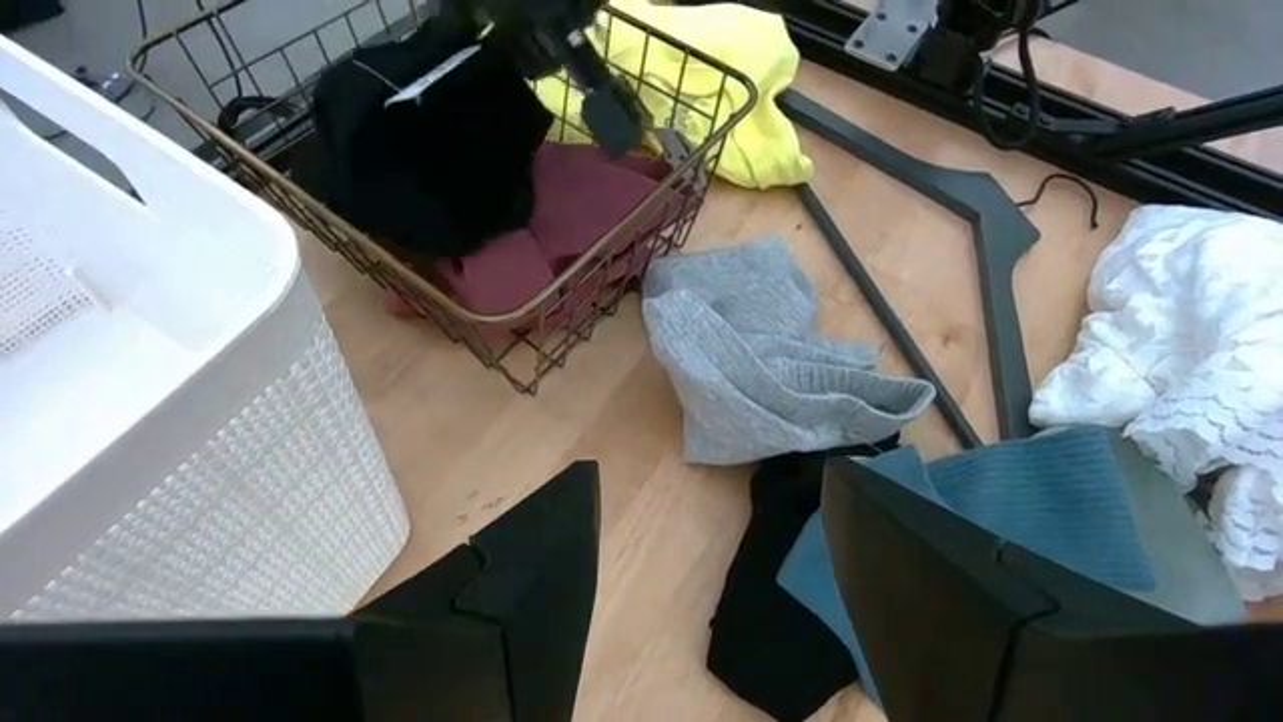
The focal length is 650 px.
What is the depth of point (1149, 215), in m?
0.46
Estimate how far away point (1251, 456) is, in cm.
31.2
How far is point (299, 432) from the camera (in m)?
0.20
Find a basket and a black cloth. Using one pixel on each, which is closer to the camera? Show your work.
Basket: pixel (524, 339), depth ≈ 40.3 cm
Black cloth: pixel (415, 167), depth ≈ 35.3 cm
Depths: 35.3 < 40.3
Closer to the camera: black cloth
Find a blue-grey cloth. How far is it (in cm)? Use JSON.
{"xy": [1035, 488], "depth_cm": 33.6}
